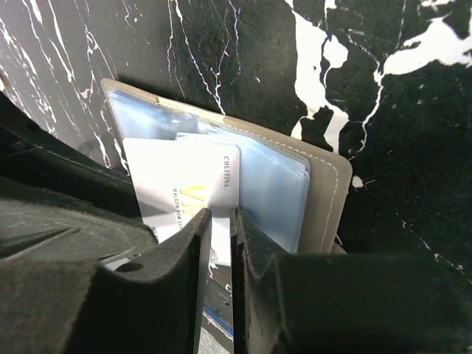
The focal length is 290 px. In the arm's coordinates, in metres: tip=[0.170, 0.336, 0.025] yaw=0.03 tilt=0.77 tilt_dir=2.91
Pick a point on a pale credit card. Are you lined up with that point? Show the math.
Pale credit card: at (181, 177)
Going straight down, the gripper lands at: (221, 211)
Gap right in the picture ≈ -0.017 m
Gap up in the picture ≈ 0.019 m
Picture right, in the arm's axes = (cos(yaw), sin(yaw)) = (cos(0.03), sin(0.03)) = (1.000, 0.030)
Picture up, in the arm's axes = (-sin(yaw), cos(yaw)) = (-0.030, 1.000)
Move = gap right * picture right + gap up * picture up = -0.017 * (1.000, 0.030) + 0.019 * (-0.030, 1.000) = (-0.018, 0.018) m
New position = tip + move = (0.170, 0.336) + (-0.018, 0.018) = (0.152, 0.354) m
Distance to move = sqrt((-0.018)^2 + 0.018^2) = 0.025 m
Lined up (within 0.02 m)? 0.025 >= 0.02, so no
